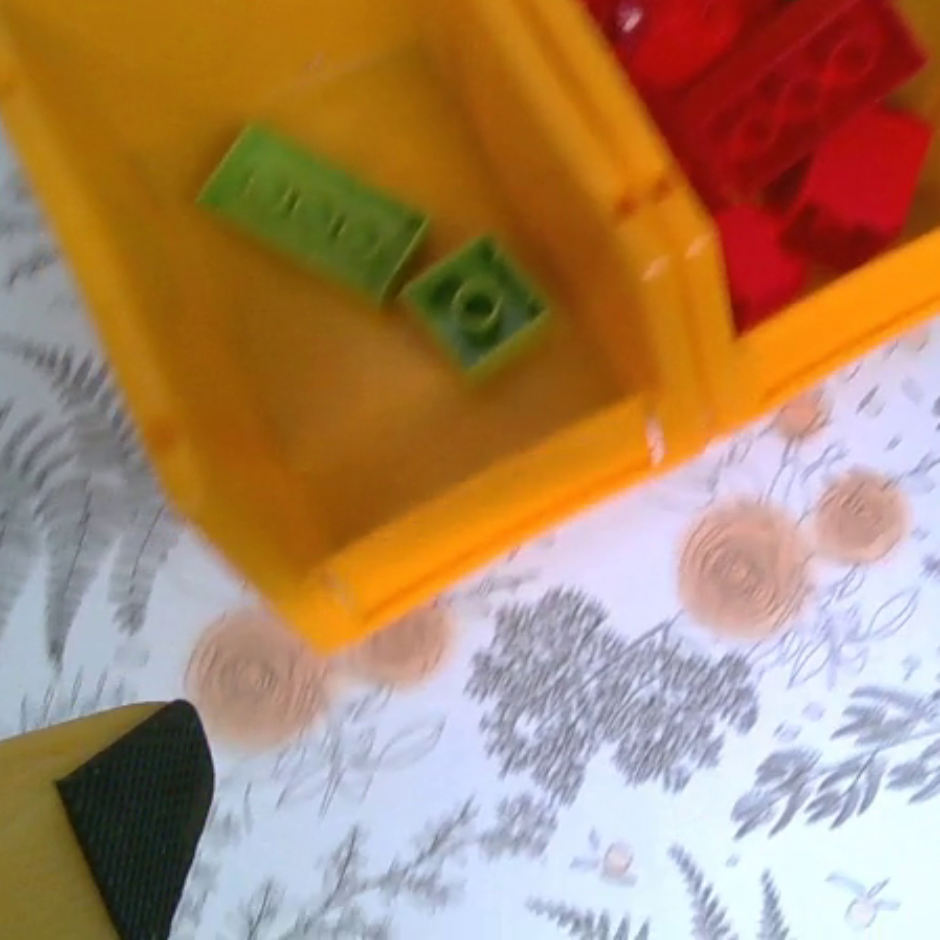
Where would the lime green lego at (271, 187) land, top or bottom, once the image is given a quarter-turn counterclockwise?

bottom

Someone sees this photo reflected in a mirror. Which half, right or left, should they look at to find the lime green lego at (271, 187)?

right

